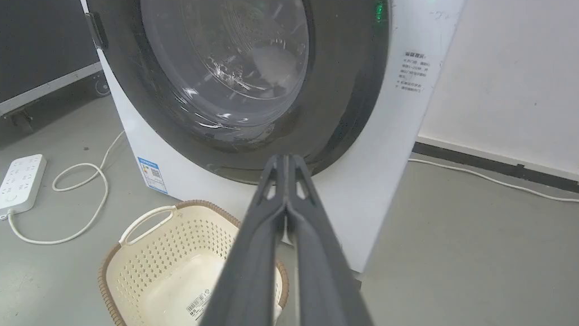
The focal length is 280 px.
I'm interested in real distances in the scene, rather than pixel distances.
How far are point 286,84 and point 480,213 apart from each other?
2.274 ft

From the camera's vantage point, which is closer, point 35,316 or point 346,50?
point 346,50

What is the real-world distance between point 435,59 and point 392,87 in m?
0.056

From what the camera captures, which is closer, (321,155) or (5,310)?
(321,155)

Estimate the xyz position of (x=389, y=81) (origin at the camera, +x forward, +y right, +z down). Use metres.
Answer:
(0.340, 0.124, -0.101)

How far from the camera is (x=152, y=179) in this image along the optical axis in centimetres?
73.2

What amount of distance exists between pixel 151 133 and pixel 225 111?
0.223 m

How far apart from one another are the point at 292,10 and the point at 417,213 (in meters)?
0.644

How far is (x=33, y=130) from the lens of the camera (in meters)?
1.025

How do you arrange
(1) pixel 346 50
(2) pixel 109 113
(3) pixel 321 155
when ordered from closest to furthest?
(1) pixel 346 50
(3) pixel 321 155
(2) pixel 109 113

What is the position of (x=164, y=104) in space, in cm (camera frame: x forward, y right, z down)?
(49.8, -23.4, -10.9)

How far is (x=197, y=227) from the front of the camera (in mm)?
608

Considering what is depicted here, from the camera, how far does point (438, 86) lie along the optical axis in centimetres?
83.0

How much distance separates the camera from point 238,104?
19.74 inches

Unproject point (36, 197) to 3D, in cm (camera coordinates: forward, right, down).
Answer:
(76.9, -75.0, 10.3)

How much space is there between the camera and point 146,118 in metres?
0.529

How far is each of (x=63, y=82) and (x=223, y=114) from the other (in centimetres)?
95.8

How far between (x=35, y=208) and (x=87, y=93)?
794 millimetres

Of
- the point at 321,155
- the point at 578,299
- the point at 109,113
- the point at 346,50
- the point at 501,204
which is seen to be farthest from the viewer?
the point at 109,113

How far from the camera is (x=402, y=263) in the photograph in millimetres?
663

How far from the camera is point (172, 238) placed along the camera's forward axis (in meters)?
0.586

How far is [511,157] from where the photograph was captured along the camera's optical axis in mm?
865

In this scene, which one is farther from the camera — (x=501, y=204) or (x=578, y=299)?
(x=501, y=204)
